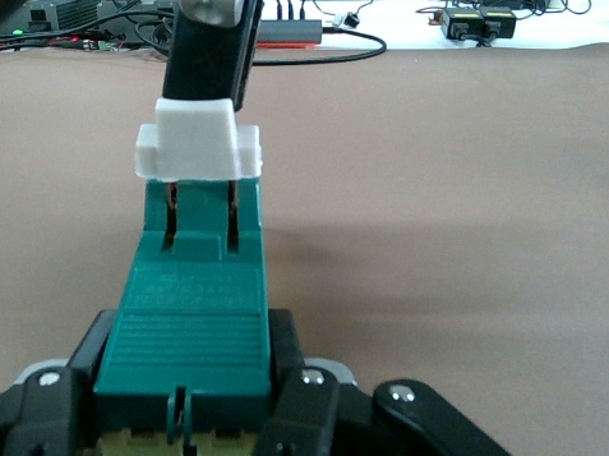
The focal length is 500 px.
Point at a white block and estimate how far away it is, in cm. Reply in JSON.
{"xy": [198, 144], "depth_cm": 15.2}
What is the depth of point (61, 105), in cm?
42.6
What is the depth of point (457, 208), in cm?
25.2
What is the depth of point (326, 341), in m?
0.172
